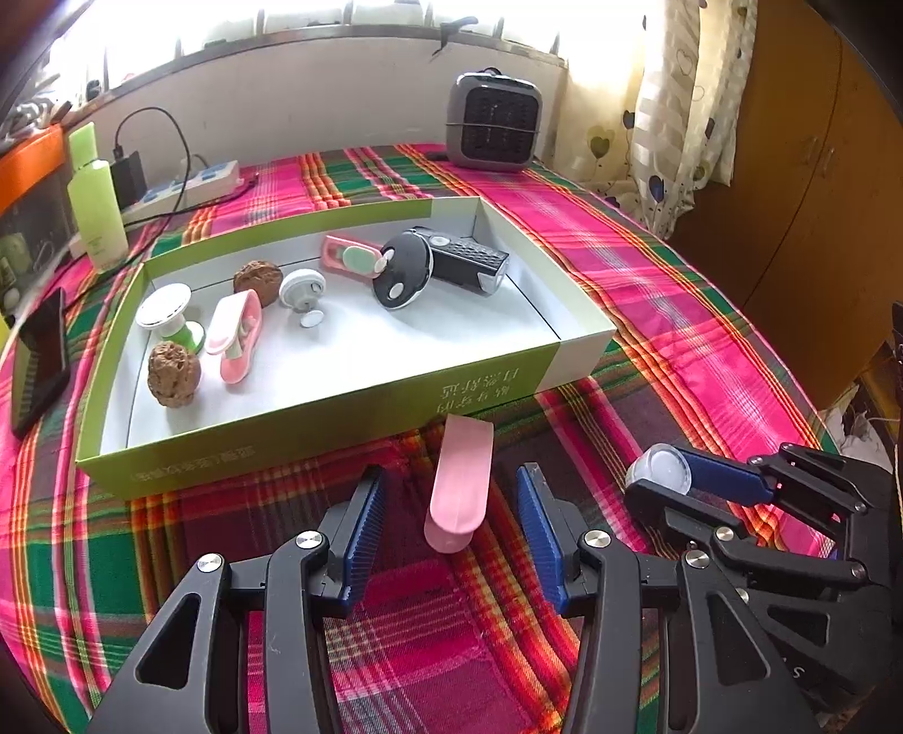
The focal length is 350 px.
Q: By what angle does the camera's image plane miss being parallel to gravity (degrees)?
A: 48
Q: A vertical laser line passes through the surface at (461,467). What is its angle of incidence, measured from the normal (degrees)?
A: 5
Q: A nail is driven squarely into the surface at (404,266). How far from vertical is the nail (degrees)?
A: 48
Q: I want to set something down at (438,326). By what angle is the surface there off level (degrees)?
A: 0
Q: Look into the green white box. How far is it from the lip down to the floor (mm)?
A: 35
